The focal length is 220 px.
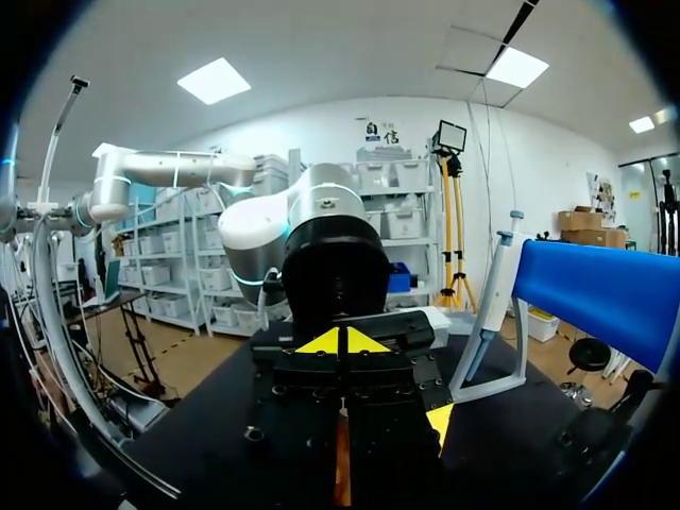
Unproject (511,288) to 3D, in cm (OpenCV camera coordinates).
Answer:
(19.2, 4.6, 20.3)

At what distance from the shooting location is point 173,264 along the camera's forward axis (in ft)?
8.36

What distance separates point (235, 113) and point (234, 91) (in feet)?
1.70

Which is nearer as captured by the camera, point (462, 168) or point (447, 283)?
point (447, 283)

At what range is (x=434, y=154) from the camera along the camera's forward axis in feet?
5.33

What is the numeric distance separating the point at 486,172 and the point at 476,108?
885 mm

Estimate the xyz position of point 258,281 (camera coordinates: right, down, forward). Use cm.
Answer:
(-12.2, 4.6, 30.1)

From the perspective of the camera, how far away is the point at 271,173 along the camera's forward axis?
1.85 metres

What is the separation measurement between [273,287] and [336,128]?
249.1cm

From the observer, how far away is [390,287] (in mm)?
1733

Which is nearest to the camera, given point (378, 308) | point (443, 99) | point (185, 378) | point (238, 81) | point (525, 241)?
point (378, 308)

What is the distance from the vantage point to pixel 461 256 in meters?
1.79

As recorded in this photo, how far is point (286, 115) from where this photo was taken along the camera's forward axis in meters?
2.32

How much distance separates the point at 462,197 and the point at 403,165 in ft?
3.07

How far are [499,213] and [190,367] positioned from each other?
139.67 inches

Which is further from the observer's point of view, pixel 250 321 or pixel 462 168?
pixel 462 168

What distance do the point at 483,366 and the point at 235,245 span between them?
0.50 m

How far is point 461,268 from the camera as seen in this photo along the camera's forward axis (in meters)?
1.82

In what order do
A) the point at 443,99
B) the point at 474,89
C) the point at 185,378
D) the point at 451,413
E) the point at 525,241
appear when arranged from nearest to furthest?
the point at 525,241
the point at 451,413
the point at 185,378
the point at 474,89
the point at 443,99

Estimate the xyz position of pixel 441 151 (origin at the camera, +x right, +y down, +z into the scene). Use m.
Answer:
(0.730, -0.733, 1.468)

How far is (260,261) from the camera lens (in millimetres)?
283

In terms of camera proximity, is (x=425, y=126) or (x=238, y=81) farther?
(x=425, y=126)

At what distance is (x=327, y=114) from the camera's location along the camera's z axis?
2265mm
